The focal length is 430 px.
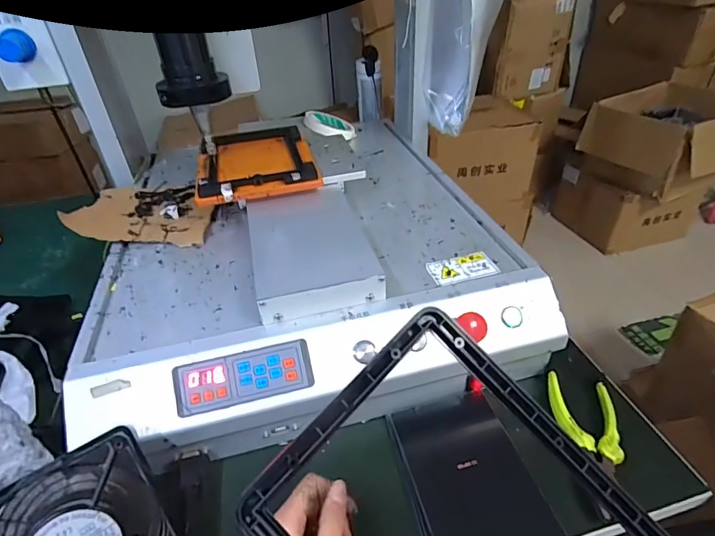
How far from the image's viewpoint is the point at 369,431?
438 millimetres

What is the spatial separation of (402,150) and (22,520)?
2.123ft

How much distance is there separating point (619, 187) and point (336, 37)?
1.43 meters

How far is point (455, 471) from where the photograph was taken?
1.285 feet

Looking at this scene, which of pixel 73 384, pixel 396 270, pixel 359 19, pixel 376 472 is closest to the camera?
pixel 73 384

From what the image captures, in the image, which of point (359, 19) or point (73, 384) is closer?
point (73, 384)

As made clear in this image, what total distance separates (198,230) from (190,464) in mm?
266

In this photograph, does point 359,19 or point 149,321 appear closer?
point 149,321

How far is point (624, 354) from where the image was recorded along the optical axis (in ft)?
4.81

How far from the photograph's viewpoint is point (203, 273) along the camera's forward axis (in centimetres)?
47.1

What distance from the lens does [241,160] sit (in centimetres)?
60.2

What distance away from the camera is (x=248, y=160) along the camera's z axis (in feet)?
1.98

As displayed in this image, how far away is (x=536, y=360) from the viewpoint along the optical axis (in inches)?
18.64

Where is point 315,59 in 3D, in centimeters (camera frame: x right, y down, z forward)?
(-20.4, -100.0, 205.6)

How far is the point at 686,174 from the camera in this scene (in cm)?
158.7

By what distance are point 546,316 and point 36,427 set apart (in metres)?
0.53

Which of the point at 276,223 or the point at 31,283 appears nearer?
the point at 276,223

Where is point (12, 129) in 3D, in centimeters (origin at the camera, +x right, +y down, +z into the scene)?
(-133.4, -53.8, 166.1)

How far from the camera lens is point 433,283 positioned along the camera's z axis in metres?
0.44

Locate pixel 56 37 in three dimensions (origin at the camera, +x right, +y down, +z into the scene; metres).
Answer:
(-0.374, -0.286, 0.534)

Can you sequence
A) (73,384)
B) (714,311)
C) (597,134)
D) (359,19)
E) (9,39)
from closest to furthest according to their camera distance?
(73,384), (9,39), (714,311), (359,19), (597,134)

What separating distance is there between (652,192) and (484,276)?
1.63 metres

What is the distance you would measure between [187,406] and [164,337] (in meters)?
0.07
